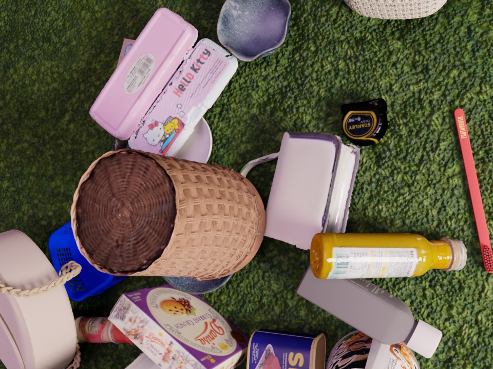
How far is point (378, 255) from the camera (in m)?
0.54
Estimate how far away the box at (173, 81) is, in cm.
68.4
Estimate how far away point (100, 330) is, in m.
0.69
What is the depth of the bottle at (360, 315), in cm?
58.5
